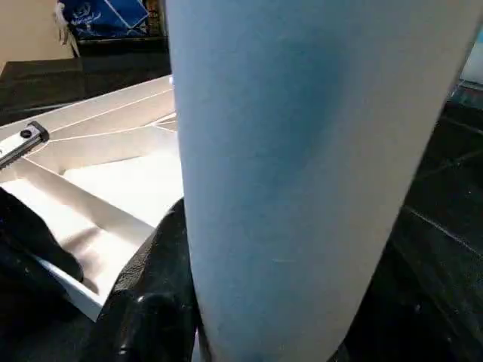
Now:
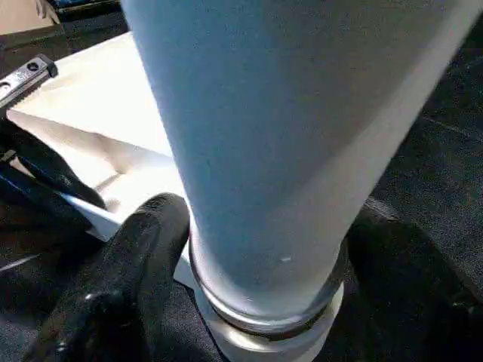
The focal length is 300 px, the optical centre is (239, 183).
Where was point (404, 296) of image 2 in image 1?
on the gripper
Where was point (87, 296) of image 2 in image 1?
on the gripper
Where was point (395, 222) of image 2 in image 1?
on the gripper
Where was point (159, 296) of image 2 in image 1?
on the gripper
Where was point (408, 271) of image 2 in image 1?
on the gripper
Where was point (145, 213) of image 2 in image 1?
on the gripper
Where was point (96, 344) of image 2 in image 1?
on the gripper
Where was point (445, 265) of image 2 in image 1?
on the gripper
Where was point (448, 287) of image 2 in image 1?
on the gripper
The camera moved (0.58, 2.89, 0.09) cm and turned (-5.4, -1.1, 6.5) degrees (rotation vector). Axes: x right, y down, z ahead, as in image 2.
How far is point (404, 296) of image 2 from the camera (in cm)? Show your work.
Match in image 1: it moves with the camera, so can't triangulate
Estimated depth ≈ 6.8 cm
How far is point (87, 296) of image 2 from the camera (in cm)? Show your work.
Match in image 1: it moves with the camera, so can't triangulate
Estimated depth ≈ 5.7 cm
